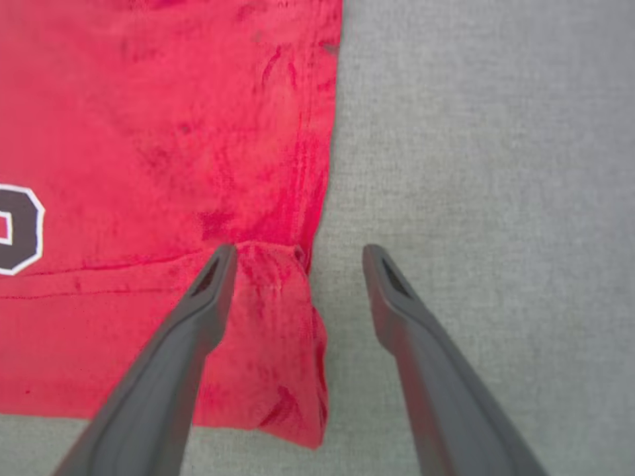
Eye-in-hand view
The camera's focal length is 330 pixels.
What's the length of the vector from the red cloth @ (106, 164) to the spot at (544, 363)?
[a] 44 cm [b] 86 cm [c] 23 cm

c

how far is it the spot at (63, 440) to the spot at (2, 246)
[a] 15 cm [b] 10 cm

b

Give an estimate of the distance between the spot at (38, 436) and the spot at (84, 48).
[a] 20 cm [b] 40 cm

a

Are the camera and the spot at (483, 131) separated by more than 8 cm?
[a] Yes [b] No

a

